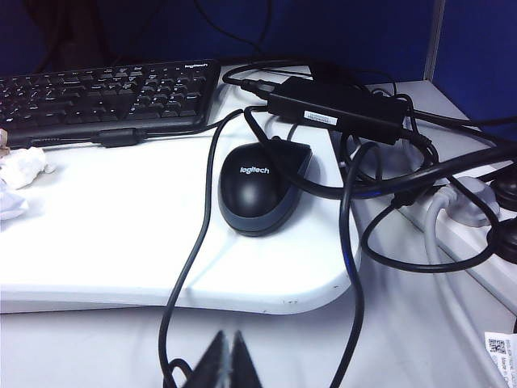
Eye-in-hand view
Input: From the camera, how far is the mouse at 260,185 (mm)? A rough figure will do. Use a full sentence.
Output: The estimated depth of the mouse at 260,185 from the camera is 234 millimeters.
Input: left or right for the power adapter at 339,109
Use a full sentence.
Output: To reach the power adapter at 339,109, the hand has to go right.
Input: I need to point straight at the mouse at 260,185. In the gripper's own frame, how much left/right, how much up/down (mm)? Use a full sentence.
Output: To line the gripper up with the mouse at 260,185 in its own frame, it should move 4 millimeters to the right and 37 millimeters down.
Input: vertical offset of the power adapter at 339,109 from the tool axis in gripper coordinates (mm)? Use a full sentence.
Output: The up/down offset of the power adapter at 339,109 from the tool axis, in the gripper frame, is 34 millimeters down.
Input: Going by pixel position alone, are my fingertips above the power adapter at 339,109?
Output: No.
